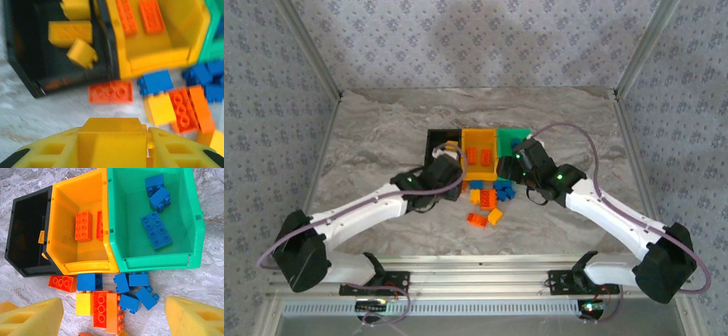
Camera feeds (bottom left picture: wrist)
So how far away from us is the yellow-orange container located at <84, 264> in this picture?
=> 24.9 centimetres, roughly.
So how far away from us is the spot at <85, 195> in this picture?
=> 29.4 centimetres, roughly.
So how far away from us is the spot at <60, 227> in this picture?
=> 26.8 centimetres, roughly.
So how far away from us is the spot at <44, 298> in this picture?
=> 32.5 centimetres, roughly.
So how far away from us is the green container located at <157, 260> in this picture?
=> 20.5 centimetres, roughly.
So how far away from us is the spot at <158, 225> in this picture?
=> 23.4 centimetres, roughly.
